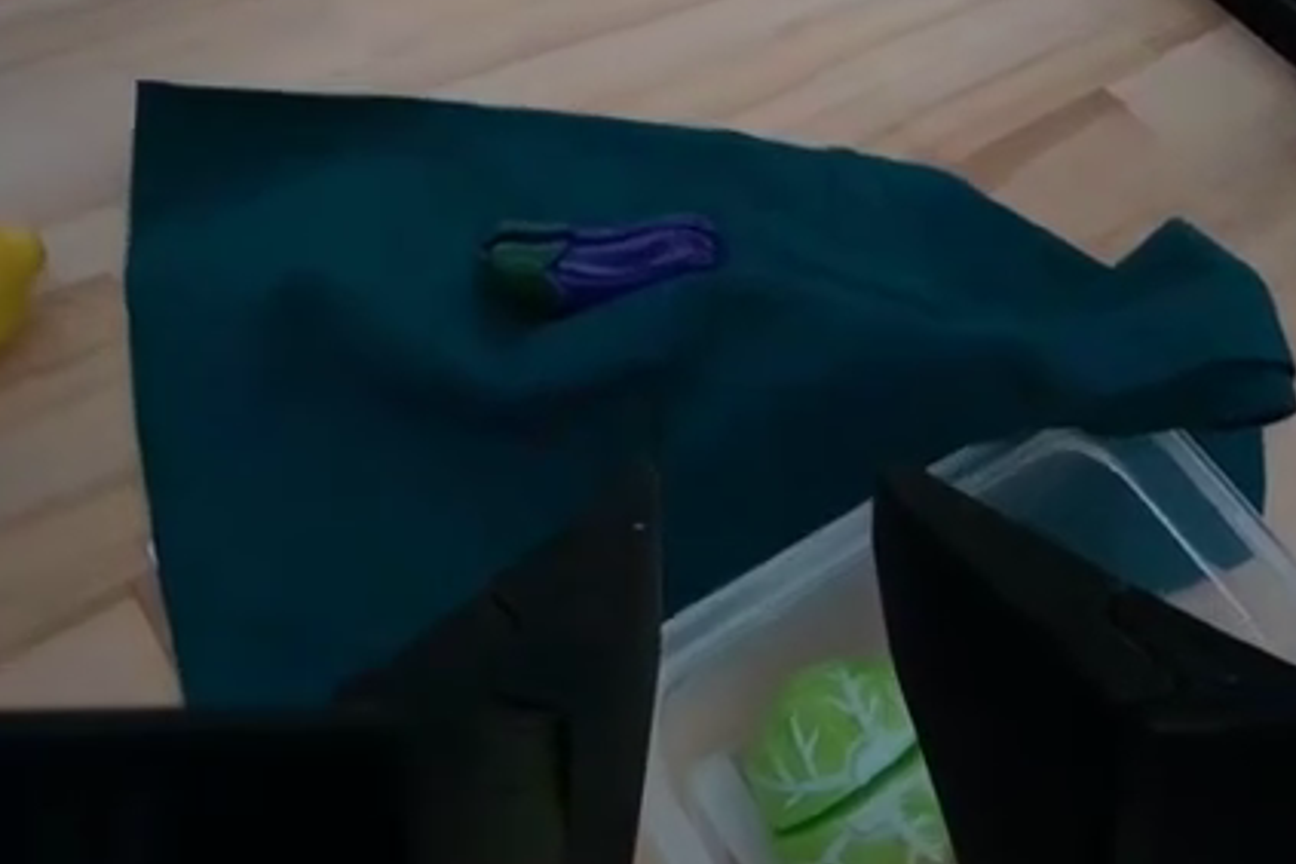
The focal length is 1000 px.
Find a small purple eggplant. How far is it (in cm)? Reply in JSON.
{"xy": [608, 249], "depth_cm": 29.9}
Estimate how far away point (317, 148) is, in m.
0.32
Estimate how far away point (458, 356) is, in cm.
27.0
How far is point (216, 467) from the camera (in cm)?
26.2
